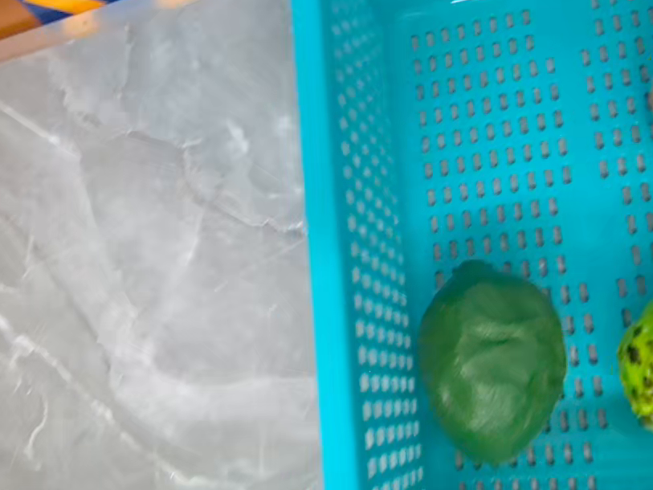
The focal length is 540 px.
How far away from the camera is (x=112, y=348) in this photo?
340 millimetres

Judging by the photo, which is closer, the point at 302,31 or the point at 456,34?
the point at 302,31

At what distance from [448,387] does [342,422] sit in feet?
0.202

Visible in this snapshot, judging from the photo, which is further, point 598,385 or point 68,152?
point 68,152

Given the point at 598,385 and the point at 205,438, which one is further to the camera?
the point at 205,438

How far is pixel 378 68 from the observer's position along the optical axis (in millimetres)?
315

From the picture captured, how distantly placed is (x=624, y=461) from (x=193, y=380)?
0.239 metres

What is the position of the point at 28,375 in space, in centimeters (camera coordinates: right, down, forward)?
(-20.0, 8.2, 34.8)

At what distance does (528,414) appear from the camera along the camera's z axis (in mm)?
228

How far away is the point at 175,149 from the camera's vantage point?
0.365 m

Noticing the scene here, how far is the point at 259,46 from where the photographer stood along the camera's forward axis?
37.0 centimetres

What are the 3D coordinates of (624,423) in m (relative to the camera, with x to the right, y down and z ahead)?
(0.149, 0.085, 0.266)

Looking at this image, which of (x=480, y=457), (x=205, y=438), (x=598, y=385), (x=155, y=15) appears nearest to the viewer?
(x=480, y=457)

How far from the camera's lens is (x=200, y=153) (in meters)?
0.361

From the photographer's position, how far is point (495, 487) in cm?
27.2

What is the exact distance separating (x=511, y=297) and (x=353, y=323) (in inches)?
2.99

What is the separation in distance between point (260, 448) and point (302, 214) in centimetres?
13.4

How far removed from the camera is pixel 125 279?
1.149ft

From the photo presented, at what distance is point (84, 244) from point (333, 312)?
0.230m

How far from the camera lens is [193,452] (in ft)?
1.023

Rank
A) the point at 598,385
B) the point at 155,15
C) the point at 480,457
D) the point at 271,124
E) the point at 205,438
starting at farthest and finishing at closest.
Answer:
the point at 155,15
the point at 271,124
the point at 205,438
the point at 598,385
the point at 480,457

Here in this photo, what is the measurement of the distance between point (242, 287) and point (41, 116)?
0.199 metres

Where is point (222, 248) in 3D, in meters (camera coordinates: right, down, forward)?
(-0.066, 0.004, 0.341)
